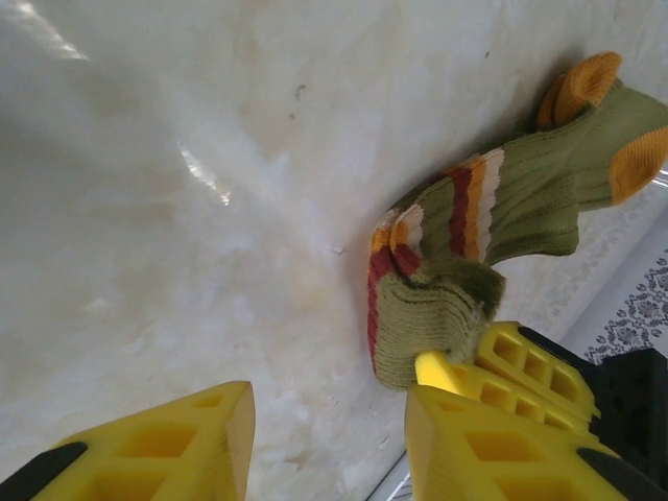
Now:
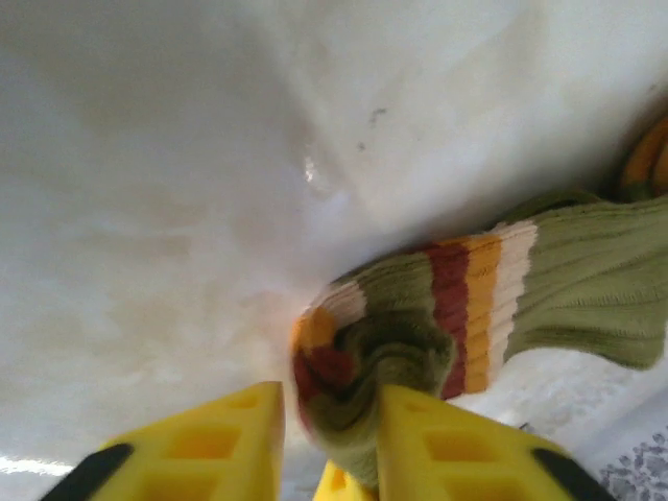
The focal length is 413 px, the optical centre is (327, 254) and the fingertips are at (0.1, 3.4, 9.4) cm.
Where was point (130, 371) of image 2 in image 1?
[134, 337]
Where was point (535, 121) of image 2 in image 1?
[413, 85]
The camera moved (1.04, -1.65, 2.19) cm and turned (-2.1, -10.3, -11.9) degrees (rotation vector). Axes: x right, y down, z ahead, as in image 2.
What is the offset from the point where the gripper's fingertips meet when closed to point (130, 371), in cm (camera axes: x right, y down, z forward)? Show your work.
In image 1: (134, 337)
Lens distortion: small
Corrected for the turn = (134, 337) rotated by (2.1, 10.3, 11.9) degrees = (208, 285)
Parallax in y = 285 - 371 = -86 px
Pixels from centre = 285 - 254 = 31 px
Depth = (focal length * move down - pixels from centre * move ahead) / parallax = (413 * (-1.65) - 31 * 2.19) / (-86) = (-681.45 - 67.89) / (-86) = -749.34 / (-86) = 8.7 cm
Right of the camera = (x - centre x) * depth / focal length = (130 - 327) * 8.7 / 413 = -4.1 cm
Down from the camera = (y - centre y) * depth / focal length = (371 - 254) * 8.7 / 413 = 2.5 cm
From the fingertips = (right, down, depth) - fingertips = (-4.1, 2.5, 8.7) - (0.1, 3.4, 9.4) = (-4.2, -0.9, -0.7) cm
If I closed now, would that point be between the fingertips? maybe
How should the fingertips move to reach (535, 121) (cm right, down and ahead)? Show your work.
In image 1: (413, 85)
Lens distortion: small
Corrected for the turn = (413, 85) rotated by (2.1, 10.3, 11.9) degrees = (534, 87)
Parallax in y = 87 - 121 = -34 px
Pixels from centre = 87 - 254 = -167 px
Depth = (focal length * move down - pixels from centre * move ahead) / parallax = (413 * (-1.65) - (-167) * 2.19) / (-34) = (-681.45 - (-365.73)) / (-34) = -315.72 / (-34) = 9.3 cm
Right of the camera = (x - centre x) * depth / focal length = (535 - 327) * 9.3 / 413 = 4.7 cm
Down from the camera = (y - centre y) * depth / focal length = (121 - 254) * 9.3 / 413 = -3.0 cm
From the fingertips = (right, down, depth) - fingertips = (4.7, -3.0, 9.3) - (0.1, 3.4, 9.4) = (4.6, -6.4, -0.1) cm
If I closed now, would that point be between the fingertips? no
